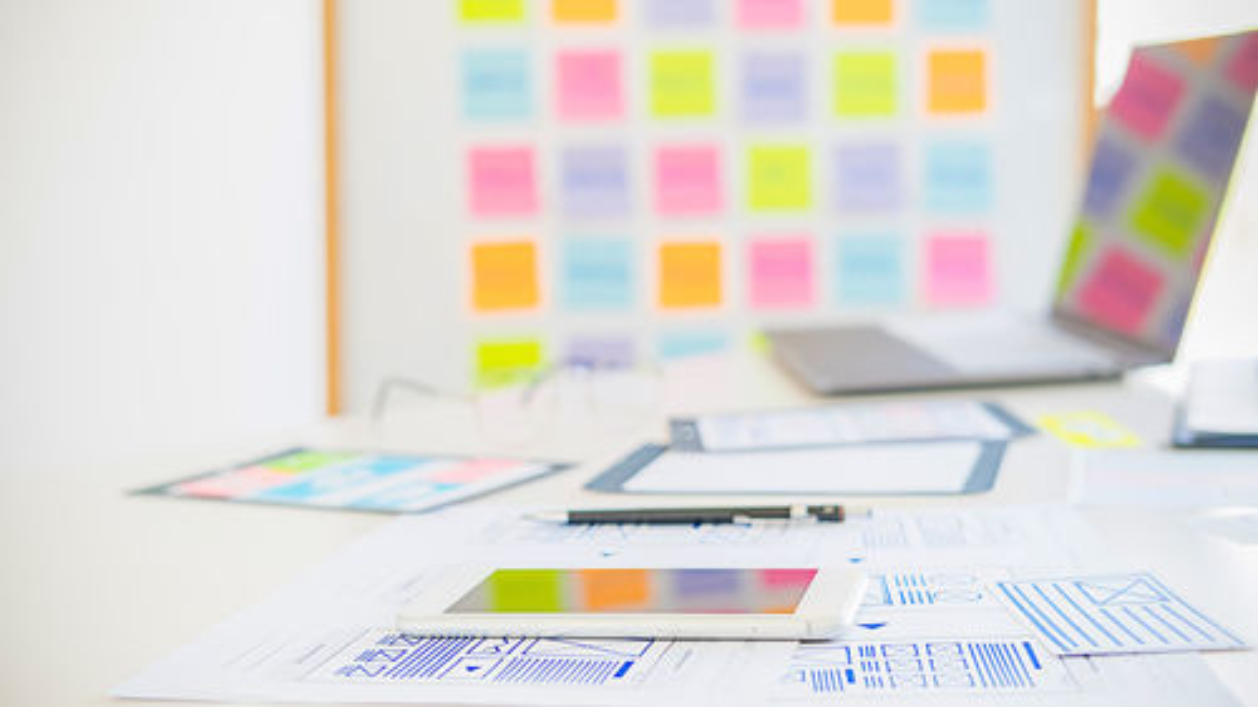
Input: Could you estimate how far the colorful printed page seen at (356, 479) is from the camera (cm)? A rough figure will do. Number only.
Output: 110
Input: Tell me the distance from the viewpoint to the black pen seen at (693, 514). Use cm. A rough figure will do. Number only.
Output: 98
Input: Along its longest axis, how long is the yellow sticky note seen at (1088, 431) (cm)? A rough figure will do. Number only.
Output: 6
